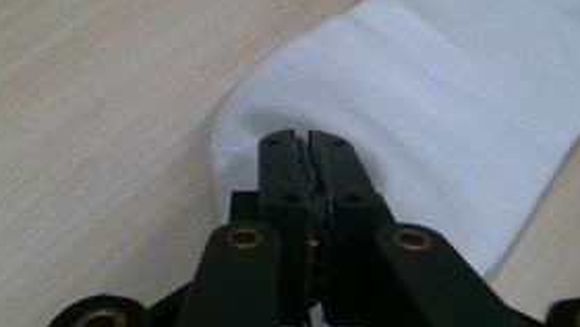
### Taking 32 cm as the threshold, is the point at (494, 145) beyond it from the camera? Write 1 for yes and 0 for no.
0

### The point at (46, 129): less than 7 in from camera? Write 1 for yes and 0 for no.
1

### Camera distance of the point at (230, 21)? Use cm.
I'd estimate 15.0 cm.

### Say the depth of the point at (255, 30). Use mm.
Roughly 150 mm from the viewpoint.

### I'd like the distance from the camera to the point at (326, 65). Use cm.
Looks like 12.5 cm.

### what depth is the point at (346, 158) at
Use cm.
About 9.1 cm.

